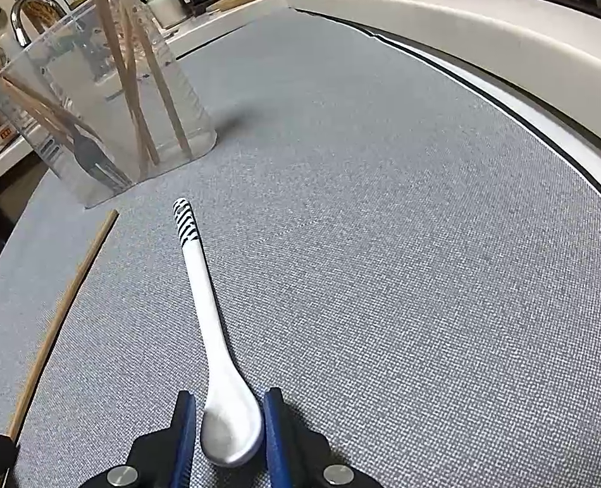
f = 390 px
I need to know which is nearer the camera, the point at 96,239 or the point at 1,137.
=> The point at 96,239
The point at 198,35 farther than the point at 389,190 by?
=> 480 mm
Answer this for the image: the point at 306,300 closer to the camera than the point at 398,4? Return a boolean.
=> True
What's the depth to the point at 145,198?
=> 280 mm
Report the point-to-point distance between the point at 96,239 and the point at 306,300.
=> 184 mm
What's the 3D distance the point at 398,4 to the point at 198,35?
=> 515 mm
